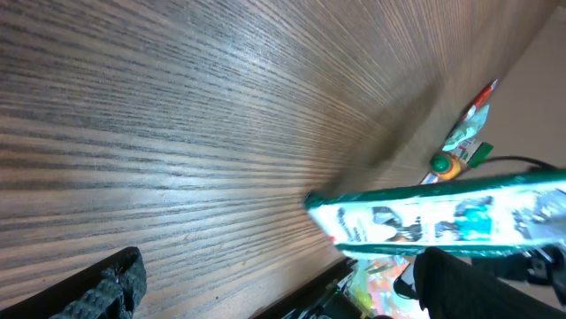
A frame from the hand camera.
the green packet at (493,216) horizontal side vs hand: Right
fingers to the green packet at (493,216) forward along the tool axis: 9.7 centimetres
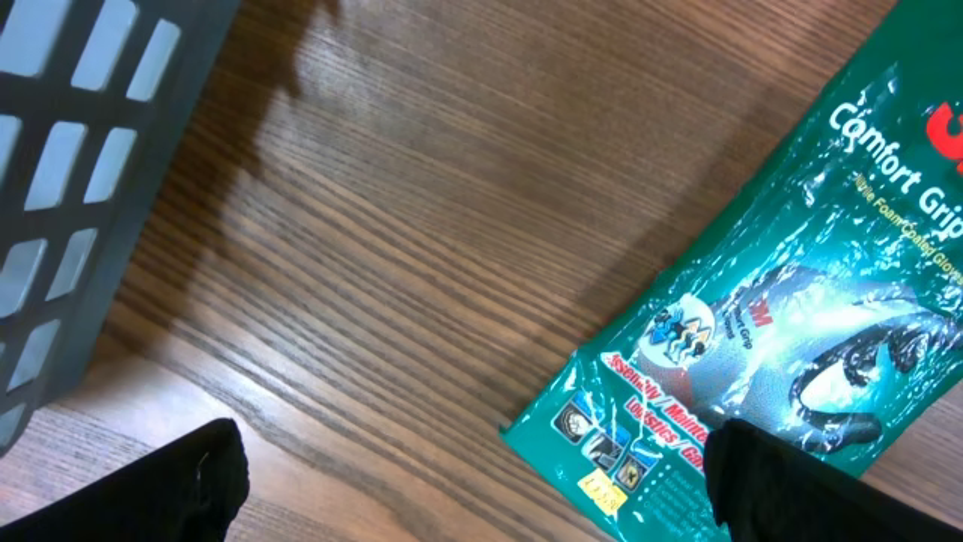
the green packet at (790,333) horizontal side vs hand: Right
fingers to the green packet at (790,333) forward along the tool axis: 9.8 centimetres
